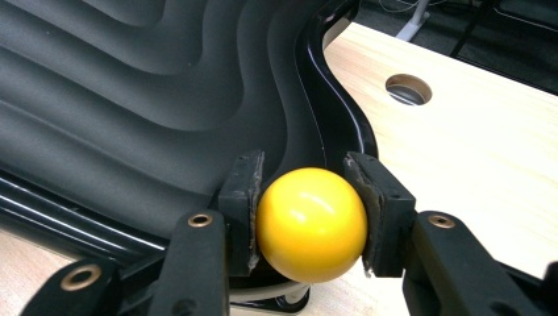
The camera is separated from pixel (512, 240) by 21 cm.
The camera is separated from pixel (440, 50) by 134 cm.
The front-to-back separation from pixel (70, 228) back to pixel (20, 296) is 9 cm.
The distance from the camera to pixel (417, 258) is 7 cm.
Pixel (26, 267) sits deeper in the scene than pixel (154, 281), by 13 cm.
